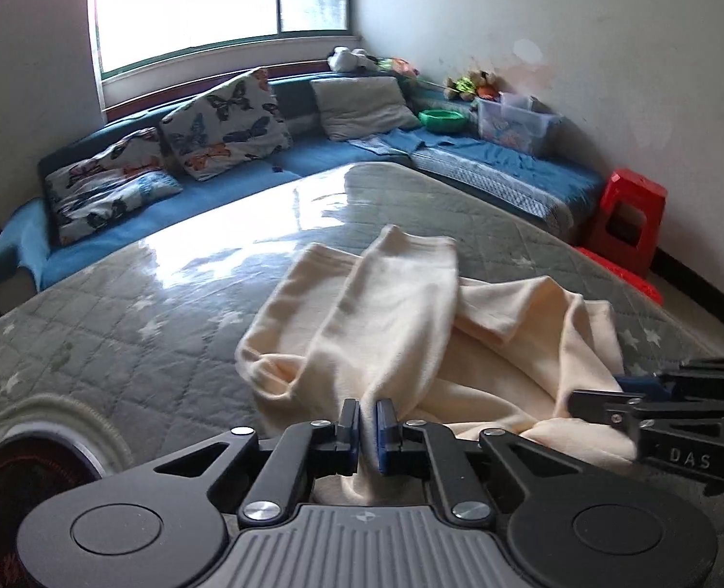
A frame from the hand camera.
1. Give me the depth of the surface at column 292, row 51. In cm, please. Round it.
about 225 cm
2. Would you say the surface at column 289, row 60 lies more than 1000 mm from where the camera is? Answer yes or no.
yes
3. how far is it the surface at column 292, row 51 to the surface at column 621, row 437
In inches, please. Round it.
about 116 in
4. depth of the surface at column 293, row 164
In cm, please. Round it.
about 157 cm
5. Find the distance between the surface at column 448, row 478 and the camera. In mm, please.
about 71 mm
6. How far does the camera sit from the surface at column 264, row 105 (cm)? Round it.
about 164 cm
